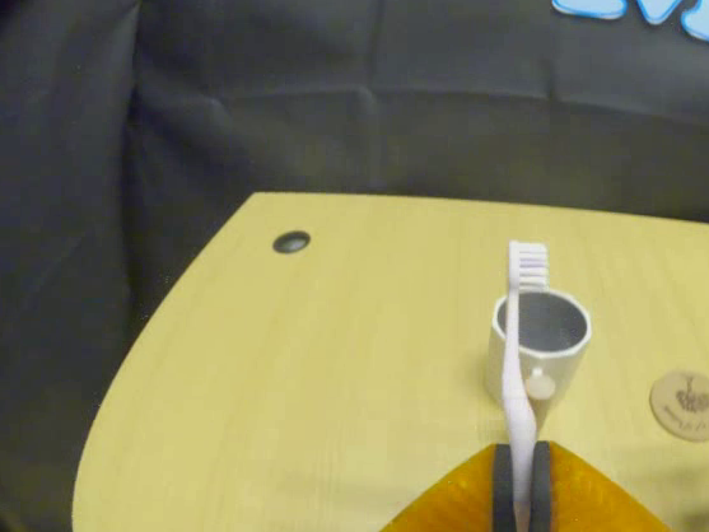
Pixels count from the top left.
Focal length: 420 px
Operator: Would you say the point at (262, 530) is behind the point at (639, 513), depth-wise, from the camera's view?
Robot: yes
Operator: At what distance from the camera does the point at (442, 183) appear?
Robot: 70.5 cm
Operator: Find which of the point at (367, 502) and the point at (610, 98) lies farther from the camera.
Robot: the point at (610, 98)
